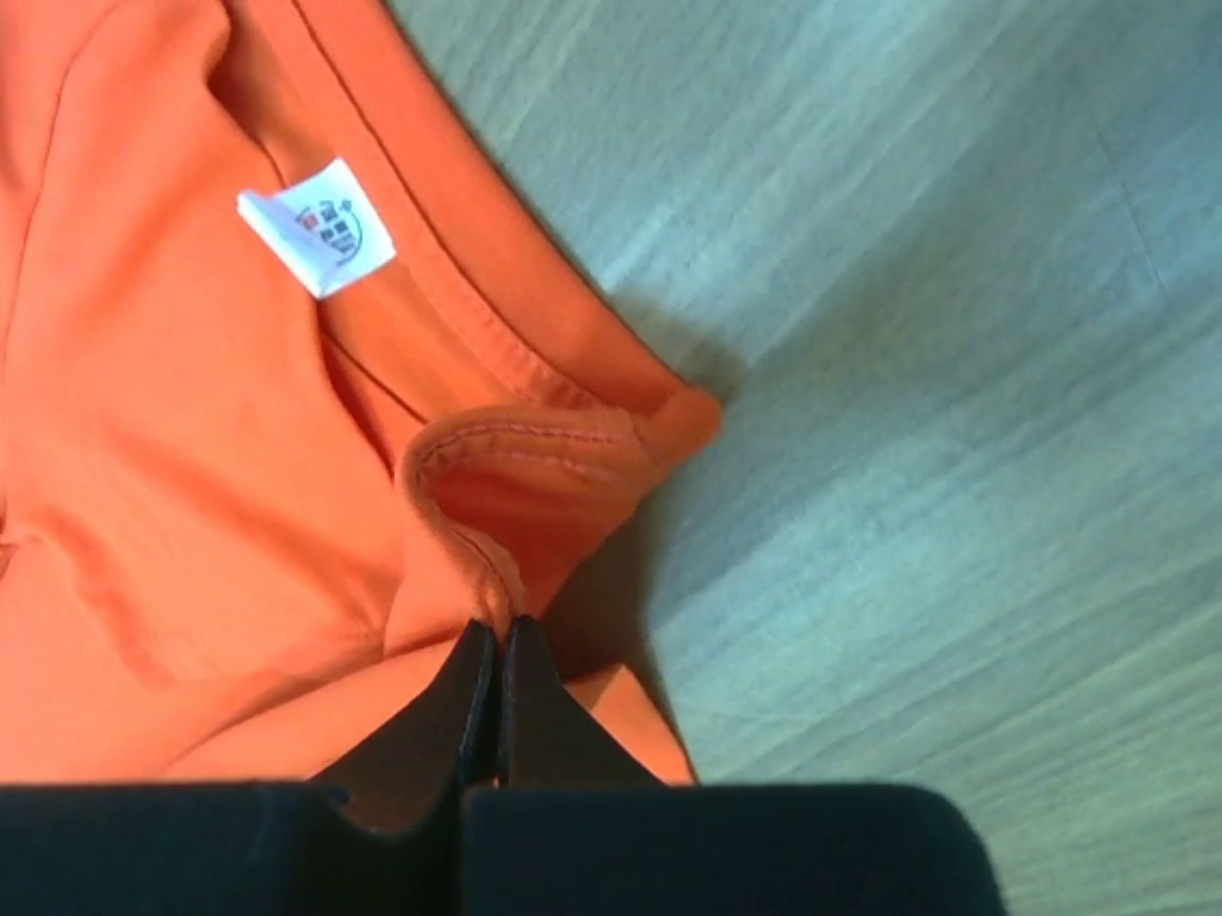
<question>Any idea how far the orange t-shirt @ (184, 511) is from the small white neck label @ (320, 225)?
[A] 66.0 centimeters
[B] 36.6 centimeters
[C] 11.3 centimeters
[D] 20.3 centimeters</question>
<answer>[C] 11.3 centimeters</answer>
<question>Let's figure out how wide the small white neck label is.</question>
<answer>2.3 centimeters</answer>
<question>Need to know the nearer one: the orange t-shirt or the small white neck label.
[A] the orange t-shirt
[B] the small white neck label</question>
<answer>[B] the small white neck label</answer>
